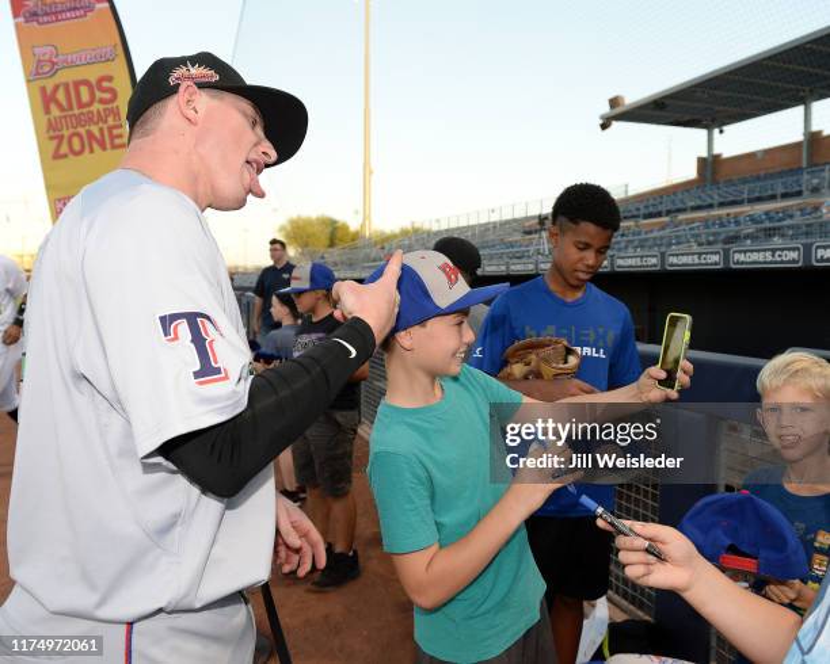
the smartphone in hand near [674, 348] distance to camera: 1.285 meters
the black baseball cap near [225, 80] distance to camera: 1.136 meters
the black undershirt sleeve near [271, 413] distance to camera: 0.947 meters
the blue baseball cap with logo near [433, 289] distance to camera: 1.303 meters
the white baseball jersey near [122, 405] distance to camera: 0.951 meters
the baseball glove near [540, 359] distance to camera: 1.574 meters
